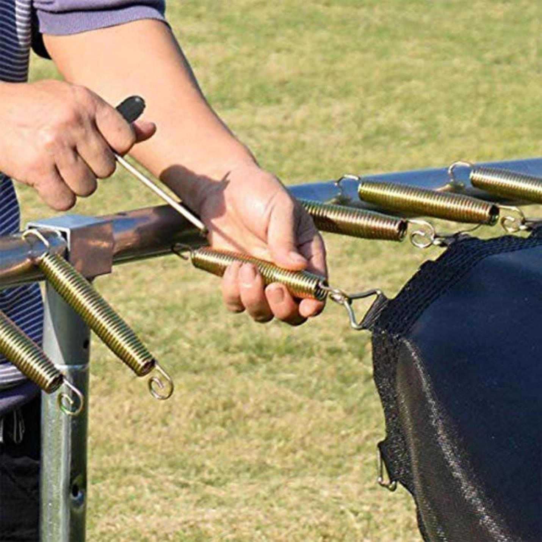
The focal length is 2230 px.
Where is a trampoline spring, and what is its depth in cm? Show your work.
Position in the image: (278, 274)
Edge pixels: (173, 247), (371, 306)
Size in the image = √((371 - 173)² + (306 - 247)²) = 207 px
Physical size ≈ 16.3 cm
Distance = focal length · physical size / size in the image = 2230 · 16.3 / 207 = 175.6 cm
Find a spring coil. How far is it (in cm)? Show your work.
Position in the image: (429, 202)
Edge pixels: (357, 189), (497, 215)
Size in the image = √((497 - 357)² + (215 - 189)²) = 142 px
Physical size ≈ 11.9 cm
Distance = focal length · physical size / size in the image = 2230 · 11.9 / 142 = 186.9 cm
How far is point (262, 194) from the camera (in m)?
1.867
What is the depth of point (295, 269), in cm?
177.7
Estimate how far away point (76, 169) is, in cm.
171.6
